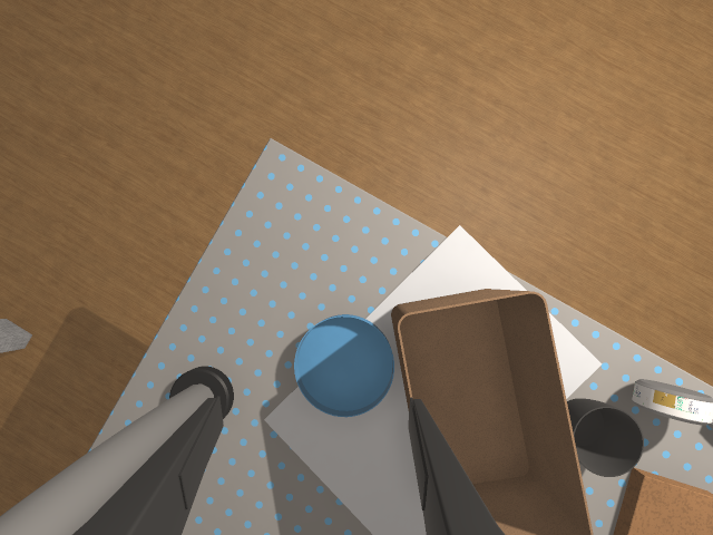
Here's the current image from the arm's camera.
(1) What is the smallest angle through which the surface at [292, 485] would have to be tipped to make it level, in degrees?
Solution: 0°.
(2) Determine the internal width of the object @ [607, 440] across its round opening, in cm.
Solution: 8.5 centimetres.
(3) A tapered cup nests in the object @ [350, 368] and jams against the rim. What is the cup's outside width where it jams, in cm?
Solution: 14.0 centimetres.
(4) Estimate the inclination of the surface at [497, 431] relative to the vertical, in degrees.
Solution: 90°.
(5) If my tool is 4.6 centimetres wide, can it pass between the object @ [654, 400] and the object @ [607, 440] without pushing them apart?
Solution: No.
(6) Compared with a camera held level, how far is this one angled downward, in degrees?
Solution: 87°.
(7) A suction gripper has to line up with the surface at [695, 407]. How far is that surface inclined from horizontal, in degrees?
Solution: 2°.
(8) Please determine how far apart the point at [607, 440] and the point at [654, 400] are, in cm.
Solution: 9.0 centimetres.
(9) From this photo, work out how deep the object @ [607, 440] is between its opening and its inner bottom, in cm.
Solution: 6.9 centimetres.
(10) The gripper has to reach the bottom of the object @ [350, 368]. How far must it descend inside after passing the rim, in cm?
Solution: 2.2 centimetres.
